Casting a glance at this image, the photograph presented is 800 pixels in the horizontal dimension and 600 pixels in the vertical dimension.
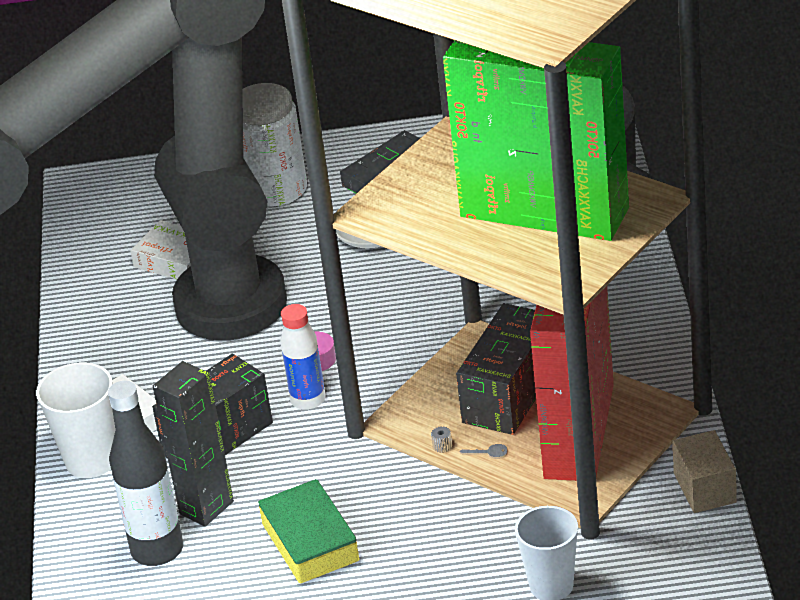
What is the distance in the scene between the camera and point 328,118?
5034 mm

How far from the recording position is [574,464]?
112.79 inches

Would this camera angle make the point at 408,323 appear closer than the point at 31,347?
Yes

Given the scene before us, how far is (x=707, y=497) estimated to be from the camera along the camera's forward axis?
2819 mm

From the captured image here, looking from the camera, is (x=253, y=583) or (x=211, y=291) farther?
(x=211, y=291)

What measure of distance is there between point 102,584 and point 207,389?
246mm

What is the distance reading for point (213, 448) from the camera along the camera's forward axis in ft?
9.360

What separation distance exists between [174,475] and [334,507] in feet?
0.601

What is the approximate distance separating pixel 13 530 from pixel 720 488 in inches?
67.04

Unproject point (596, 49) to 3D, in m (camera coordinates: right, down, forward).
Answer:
(0.200, -0.255, 2.633)

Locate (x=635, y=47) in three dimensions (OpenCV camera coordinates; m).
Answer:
(0.466, -0.500, 5.120)

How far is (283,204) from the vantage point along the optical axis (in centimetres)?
334.4

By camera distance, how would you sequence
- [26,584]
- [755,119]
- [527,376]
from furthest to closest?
[755,119] → [26,584] → [527,376]

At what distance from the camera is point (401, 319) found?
10.317 ft

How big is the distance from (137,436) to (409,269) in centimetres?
58.0

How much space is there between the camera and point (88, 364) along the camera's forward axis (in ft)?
9.709

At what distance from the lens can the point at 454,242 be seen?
9.008 ft

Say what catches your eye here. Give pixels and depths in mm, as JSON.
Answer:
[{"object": "key", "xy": [491, 451], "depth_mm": 2929}]
